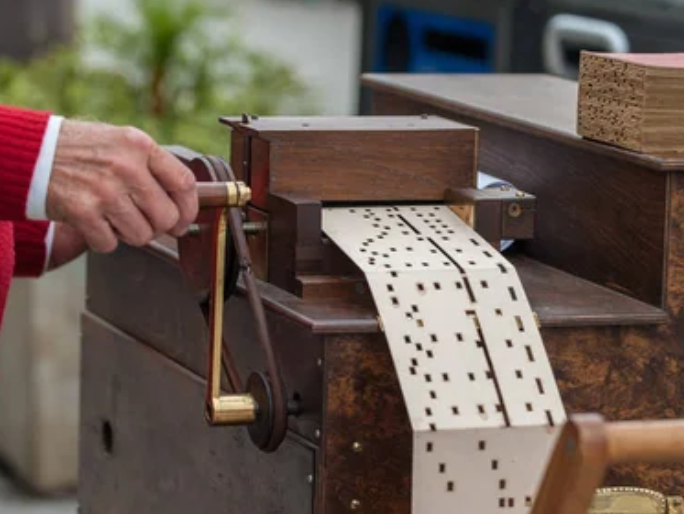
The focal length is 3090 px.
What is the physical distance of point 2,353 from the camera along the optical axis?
870cm

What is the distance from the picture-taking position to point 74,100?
998 centimetres

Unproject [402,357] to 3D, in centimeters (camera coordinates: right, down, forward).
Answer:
(7, 11, 350)

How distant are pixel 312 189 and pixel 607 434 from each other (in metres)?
1.14

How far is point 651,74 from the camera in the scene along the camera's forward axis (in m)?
3.72

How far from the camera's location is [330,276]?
12.3 feet

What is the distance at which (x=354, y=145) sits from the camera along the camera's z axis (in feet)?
12.7

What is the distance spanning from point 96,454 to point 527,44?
3.44 meters

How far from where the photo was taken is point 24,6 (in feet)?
44.4

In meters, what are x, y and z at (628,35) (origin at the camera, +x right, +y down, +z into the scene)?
(0.67, -0.52, 7.26)

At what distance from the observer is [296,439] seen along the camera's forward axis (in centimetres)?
372

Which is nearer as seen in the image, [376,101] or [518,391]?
[518,391]

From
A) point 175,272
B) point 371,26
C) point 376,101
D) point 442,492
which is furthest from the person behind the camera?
point 371,26

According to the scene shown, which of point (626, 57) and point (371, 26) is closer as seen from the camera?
point (626, 57)

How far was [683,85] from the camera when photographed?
3.75m

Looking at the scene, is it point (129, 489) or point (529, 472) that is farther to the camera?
point (129, 489)

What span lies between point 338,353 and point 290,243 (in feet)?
0.84

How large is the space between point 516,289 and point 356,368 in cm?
22

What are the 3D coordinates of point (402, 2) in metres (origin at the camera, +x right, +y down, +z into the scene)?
(0.18, -0.75, 9.06)

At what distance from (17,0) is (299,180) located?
9.79m

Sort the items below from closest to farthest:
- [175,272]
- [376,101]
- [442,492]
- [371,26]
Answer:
[442,492] → [175,272] → [376,101] → [371,26]

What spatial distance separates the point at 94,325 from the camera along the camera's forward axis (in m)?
4.87

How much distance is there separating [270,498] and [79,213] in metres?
0.66
